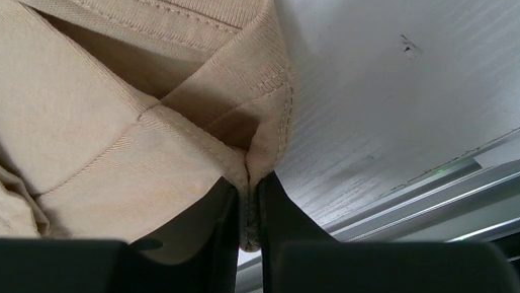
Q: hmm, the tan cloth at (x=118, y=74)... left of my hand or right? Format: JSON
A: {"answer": "left"}
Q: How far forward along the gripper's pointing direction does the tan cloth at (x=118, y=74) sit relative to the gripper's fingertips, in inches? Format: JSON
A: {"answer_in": 0.3}
